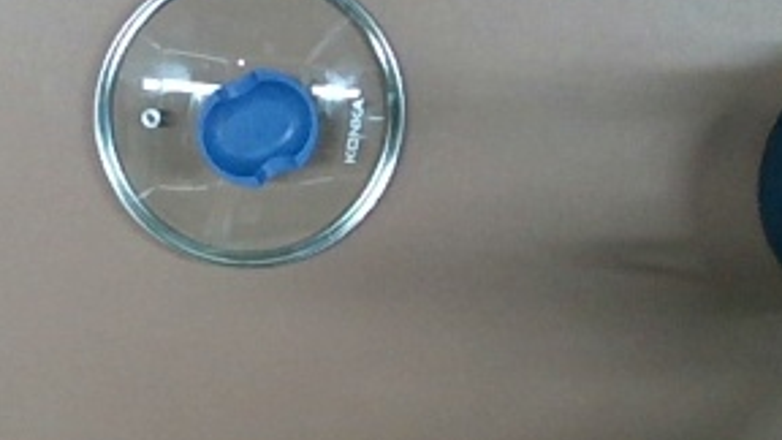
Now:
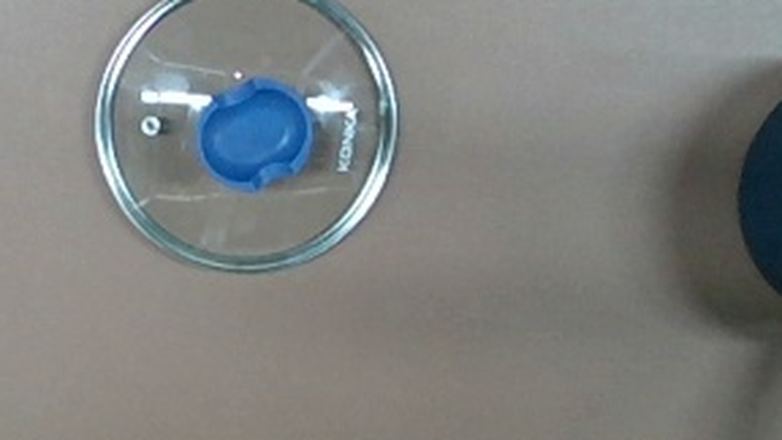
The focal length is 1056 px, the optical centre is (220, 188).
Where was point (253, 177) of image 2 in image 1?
[257, 172]
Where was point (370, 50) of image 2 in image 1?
[377, 37]
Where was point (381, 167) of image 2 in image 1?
[389, 157]
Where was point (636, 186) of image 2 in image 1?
[652, 174]
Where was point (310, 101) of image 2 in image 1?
[316, 90]
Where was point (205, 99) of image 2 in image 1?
[207, 88]
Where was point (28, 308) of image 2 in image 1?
[28, 304]
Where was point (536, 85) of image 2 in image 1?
[548, 71]
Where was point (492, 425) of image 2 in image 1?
[504, 419]
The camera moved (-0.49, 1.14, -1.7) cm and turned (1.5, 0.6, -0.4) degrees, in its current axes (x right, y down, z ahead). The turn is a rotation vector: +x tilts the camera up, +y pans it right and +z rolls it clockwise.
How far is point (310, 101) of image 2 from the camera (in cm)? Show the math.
Match in image 1: (316, 90)
Lens distortion: small
Without the rotation = (316, 90) rotated by (-1.5, -0.6, 0.4) degrees = (305, 119)
Disparity in y = 119 - 101 = 18 px
Pixels from centre = 119 - 188 = -69 px
Depth = (focal length * move down - pixels from centre * move ahead) / disparity = (1056 * 1.14 - (-69) * (-1.7)) / 18 = (1203.84 - 117.3) / 18 = 1086.54 / 18 = 60.4 cm
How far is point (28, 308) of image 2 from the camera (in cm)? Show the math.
Match in image 1: (28, 304)
Lens distortion: small
Without the rotation = (28, 304) rotated by (-1.5, -0.6, 0.4) degrees = (15, 331)
Disparity in y = 331 - 308 = 23 px
Pixels from centre = 331 - 188 = 143 px
Depth = (focal length * move down - pixels from centre * move ahead) / disparity = (1056 * 1.14 - 143 * (-1.7)) / 23 = (1203.84 - (-243.1)) / 23 = 1446.94 / 23 = 62.9 cm
